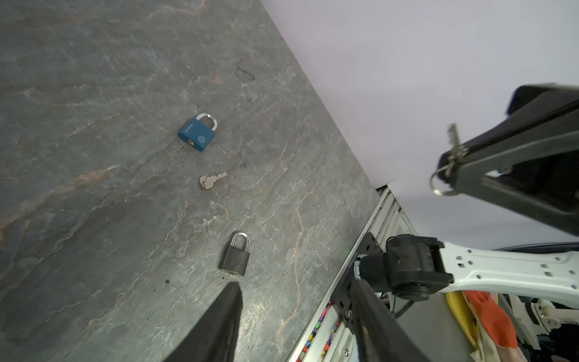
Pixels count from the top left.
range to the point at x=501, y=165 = 4.1 inches
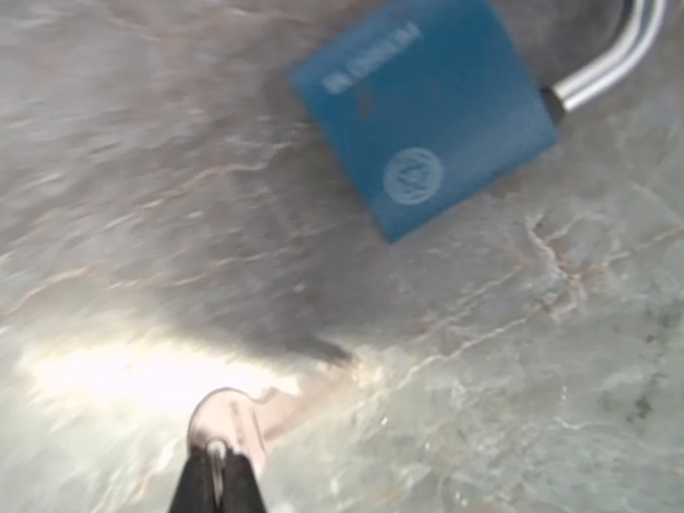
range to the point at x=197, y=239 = 4.4 inches
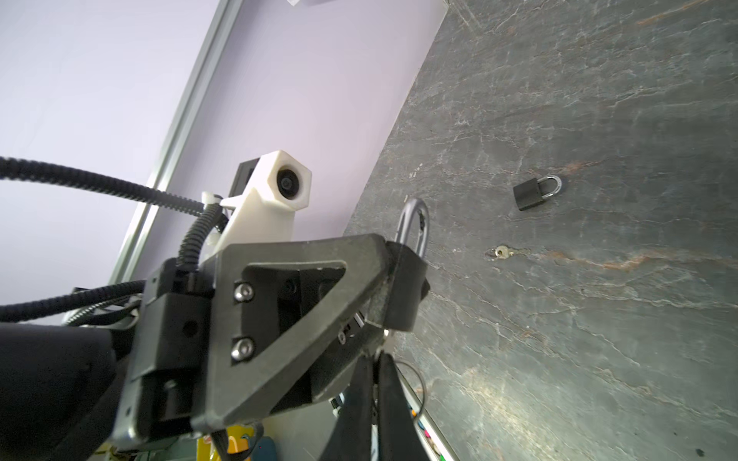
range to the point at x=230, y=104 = 20.3 inches
